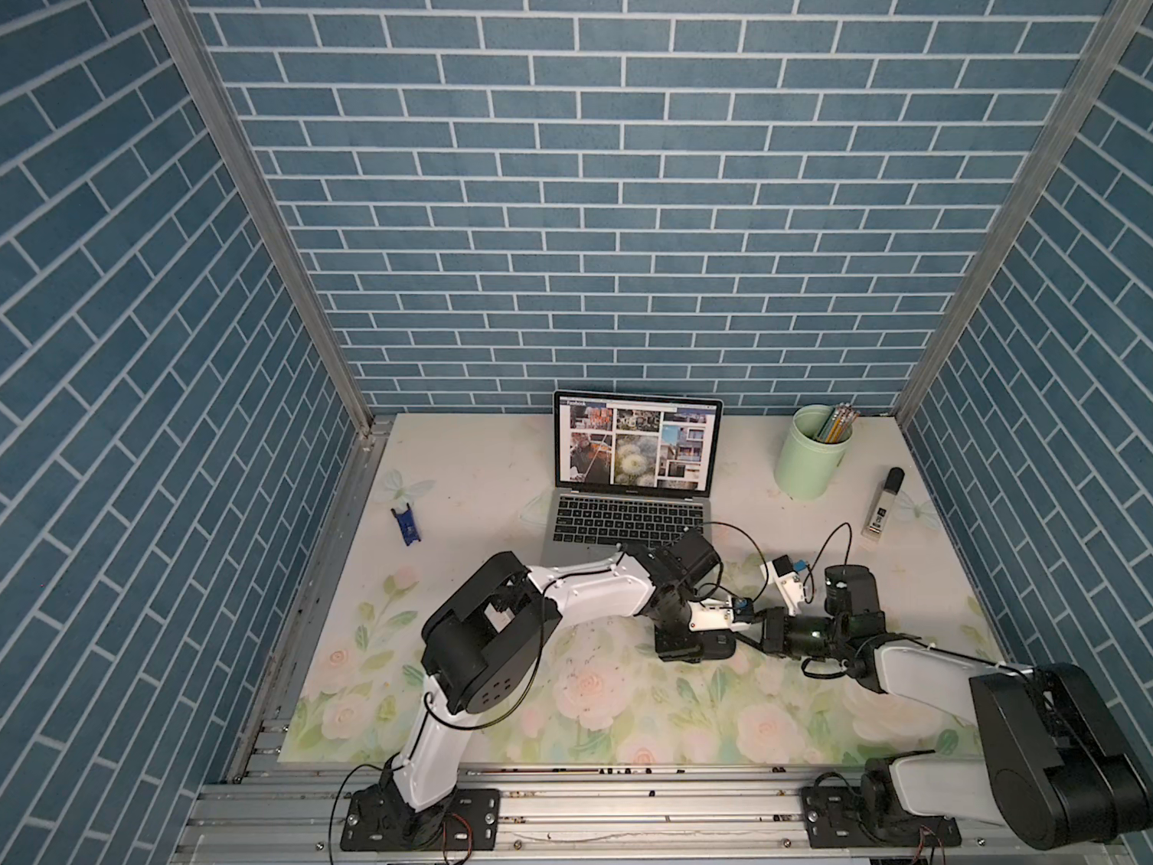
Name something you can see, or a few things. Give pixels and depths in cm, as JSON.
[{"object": "mint green pencil cup", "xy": [805, 472], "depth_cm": 107.2}, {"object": "bundle of coloured pencils", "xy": [837, 426], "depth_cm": 100.6}]
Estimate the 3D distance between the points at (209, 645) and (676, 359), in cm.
90.7
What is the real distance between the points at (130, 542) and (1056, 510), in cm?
123.2
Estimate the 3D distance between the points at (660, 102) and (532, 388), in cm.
59.0
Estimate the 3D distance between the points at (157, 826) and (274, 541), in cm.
40.3
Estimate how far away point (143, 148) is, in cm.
67.4
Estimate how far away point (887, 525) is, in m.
1.058
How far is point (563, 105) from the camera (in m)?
0.797
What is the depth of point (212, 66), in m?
0.758
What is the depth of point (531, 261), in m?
0.982
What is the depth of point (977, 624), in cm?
94.0
